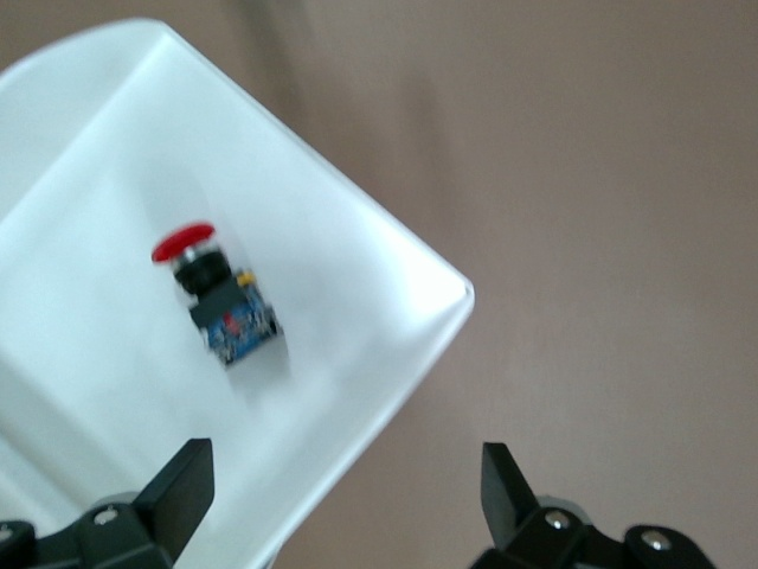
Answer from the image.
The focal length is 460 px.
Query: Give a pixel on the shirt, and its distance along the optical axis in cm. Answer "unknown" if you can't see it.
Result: unknown
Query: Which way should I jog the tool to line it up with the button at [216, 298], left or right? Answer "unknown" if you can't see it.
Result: left
